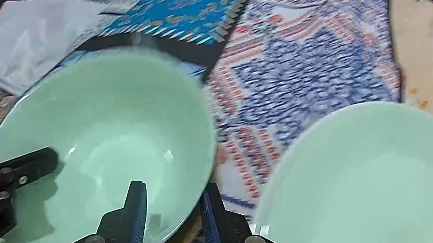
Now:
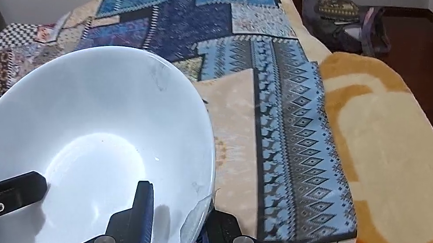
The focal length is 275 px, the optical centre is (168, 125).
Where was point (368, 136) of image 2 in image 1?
out of view
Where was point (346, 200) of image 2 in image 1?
out of view
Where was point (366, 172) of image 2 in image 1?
out of view
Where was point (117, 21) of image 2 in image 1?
out of view
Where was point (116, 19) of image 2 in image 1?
out of view
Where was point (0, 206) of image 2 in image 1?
on the gripper
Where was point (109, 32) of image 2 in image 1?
out of view
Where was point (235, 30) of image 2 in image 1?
out of view
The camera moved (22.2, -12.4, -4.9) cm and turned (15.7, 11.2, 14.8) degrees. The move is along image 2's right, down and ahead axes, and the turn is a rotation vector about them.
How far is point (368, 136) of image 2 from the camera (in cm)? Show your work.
Match in image 1: out of view, so can't triangulate
Estimated depth ~ 22.3 cm
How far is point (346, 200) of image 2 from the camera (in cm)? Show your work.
Match in image 1: out of view, so can't triangulate
Estimated depth ~ 19.3 cm
